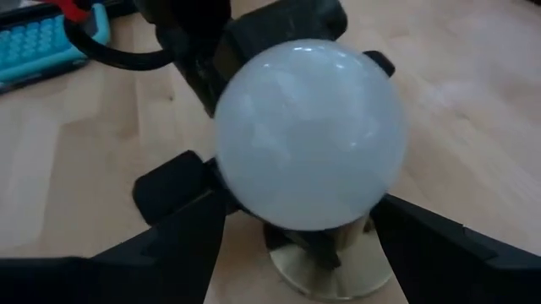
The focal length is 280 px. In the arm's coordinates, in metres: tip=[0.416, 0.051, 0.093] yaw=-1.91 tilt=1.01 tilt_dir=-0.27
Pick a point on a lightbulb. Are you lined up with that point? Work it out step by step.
Lightbulb: pixel (310, 122)
Going straight down, the gripper lands at: (304, 246)
Gap right in the image ≈ 0.005 m
Gap up in the image ≈ 0.004 m
Image right, in the arm's axes = (cos(yaw), sin(yaw)) = (cos(-1.91), sin(-1.91)) = (-0.333, -0.943)
Image up, in the arm's axes = (-sin(yaw), cos(yaw)) = (0.943, -0.333)
Move = gap right × image right + gap up × image up = 0.005 × (-0.333, -0.943) + 0.004 × (0.943, -0.333) = (0.002, -0.006) m
New position = tip + move = (0.416, 0.051) + (0.002, -0.006) = (0.418, 0.045) m
Length of the move = √(0.002² + (-0.006)²) = 0.006 m
Lined up (within 0.02 m)? 0.006 < 0.02, so yes
